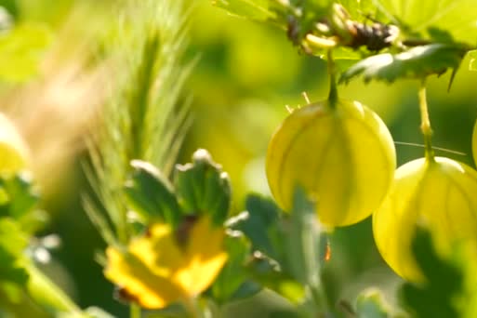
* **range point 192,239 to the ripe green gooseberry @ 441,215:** 0.055 m.
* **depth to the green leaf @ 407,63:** 0.197 m.
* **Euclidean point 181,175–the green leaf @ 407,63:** 0.033 m.
